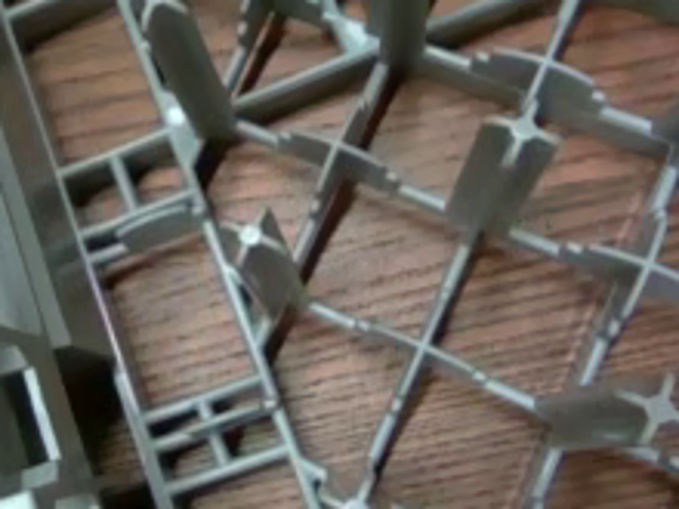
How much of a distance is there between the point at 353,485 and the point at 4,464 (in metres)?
0.113

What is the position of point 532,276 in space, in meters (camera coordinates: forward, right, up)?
(0.275, 0.046, -0.005)

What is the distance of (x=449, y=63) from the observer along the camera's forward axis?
27.3 centimetres

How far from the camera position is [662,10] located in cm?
28.3

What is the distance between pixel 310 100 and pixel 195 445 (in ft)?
0.326

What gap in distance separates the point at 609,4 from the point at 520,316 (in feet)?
0.286

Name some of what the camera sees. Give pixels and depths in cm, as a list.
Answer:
- dish rack [504, 134]: 19.2 cm

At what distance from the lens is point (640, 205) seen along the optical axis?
27.7 centimetres

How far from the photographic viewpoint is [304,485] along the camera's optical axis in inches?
10.20

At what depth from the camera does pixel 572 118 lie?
275 mm

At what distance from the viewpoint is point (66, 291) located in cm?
24.1

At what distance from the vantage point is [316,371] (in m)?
0.272

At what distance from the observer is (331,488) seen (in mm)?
264

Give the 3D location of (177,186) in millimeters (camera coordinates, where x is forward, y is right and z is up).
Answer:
(281, -46, 19)

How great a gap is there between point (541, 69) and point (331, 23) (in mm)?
58
